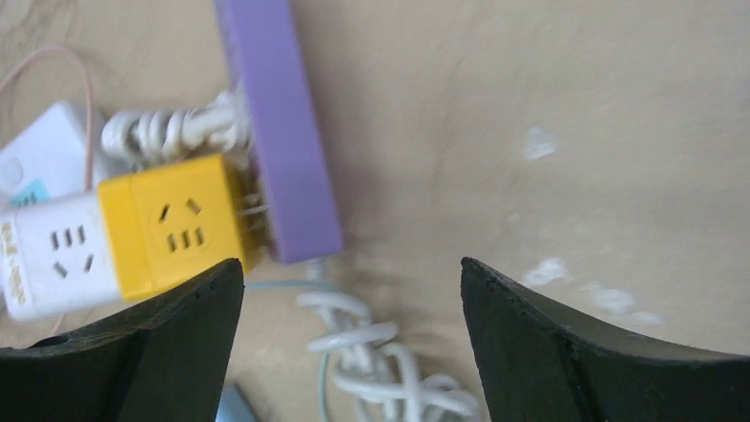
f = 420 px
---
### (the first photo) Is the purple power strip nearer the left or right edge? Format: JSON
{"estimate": "left"}

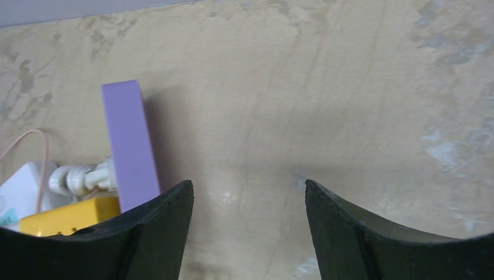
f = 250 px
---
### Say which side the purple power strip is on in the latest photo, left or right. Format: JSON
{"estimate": "left"}

